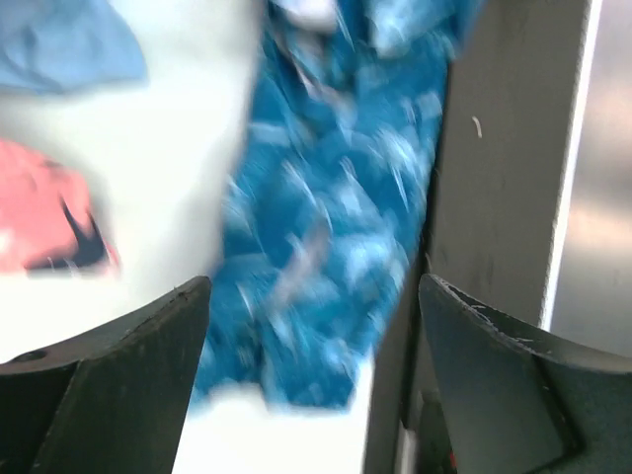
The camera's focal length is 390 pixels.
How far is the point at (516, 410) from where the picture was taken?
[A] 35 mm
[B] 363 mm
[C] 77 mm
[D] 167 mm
[C]
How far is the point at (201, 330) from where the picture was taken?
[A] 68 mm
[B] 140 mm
[B]
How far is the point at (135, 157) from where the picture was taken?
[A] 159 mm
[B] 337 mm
[B]
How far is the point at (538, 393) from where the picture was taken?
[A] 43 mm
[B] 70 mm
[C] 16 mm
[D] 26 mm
[B]
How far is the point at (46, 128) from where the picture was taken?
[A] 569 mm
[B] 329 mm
[B]
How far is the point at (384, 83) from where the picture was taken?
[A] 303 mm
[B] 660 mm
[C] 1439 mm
[A]
